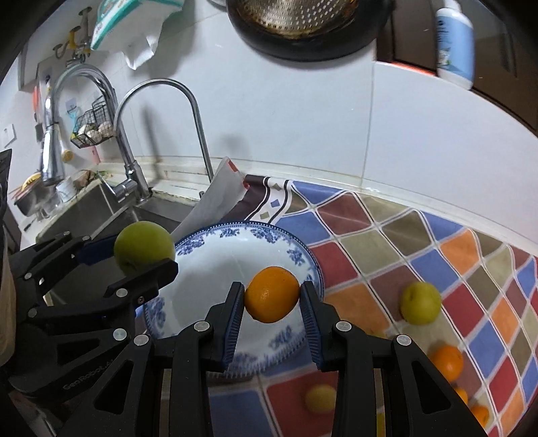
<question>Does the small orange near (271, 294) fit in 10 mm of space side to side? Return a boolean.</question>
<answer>false</answer>
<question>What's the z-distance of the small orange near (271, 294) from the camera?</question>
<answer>107 mm</answer>
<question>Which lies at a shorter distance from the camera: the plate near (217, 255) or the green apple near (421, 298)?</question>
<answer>the green apple</answer>
